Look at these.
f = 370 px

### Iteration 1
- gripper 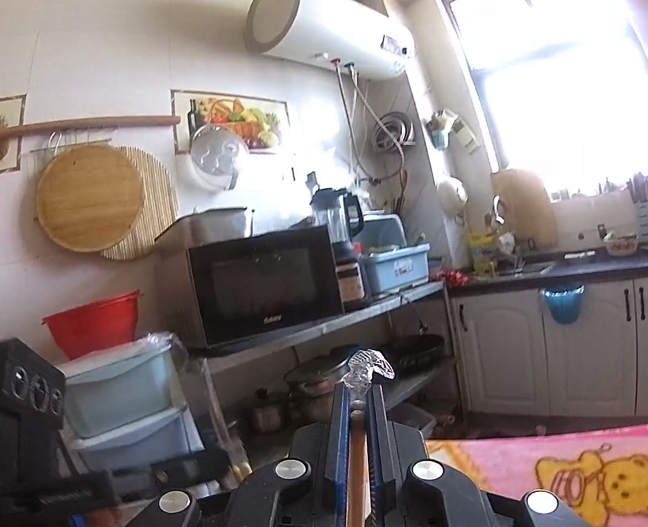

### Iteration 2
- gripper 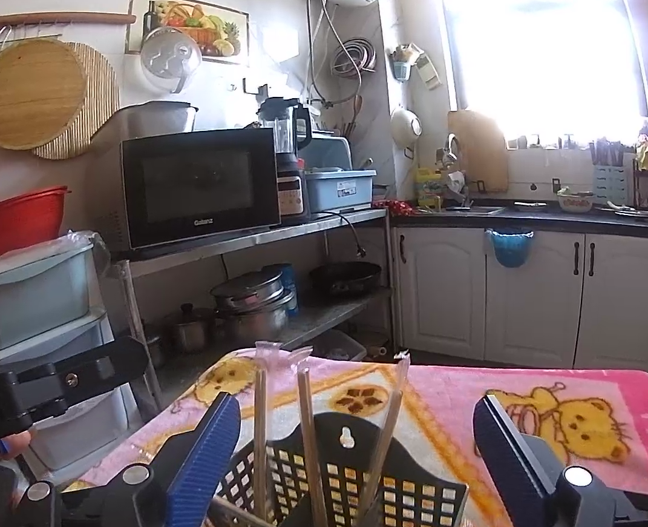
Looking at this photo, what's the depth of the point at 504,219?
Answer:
Around 1.32 metres.
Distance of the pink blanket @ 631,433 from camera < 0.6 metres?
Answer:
Yes.
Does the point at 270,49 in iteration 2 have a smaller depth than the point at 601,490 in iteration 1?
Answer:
No.
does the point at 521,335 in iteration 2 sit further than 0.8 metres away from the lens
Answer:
Yes.
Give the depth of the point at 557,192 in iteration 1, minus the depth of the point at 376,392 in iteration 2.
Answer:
1.19 metres.
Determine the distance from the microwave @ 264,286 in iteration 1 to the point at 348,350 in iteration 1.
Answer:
Around 0.53 metres.
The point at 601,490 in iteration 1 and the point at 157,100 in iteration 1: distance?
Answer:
Around 1.66 metres.
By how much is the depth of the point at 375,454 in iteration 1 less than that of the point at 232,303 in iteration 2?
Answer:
0.98 metres.
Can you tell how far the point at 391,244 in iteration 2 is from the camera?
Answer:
Around 1.64 metres.
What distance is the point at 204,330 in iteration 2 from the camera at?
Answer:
Around 1.14 metres.
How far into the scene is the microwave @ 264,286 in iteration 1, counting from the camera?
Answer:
Around 0.96 metres.
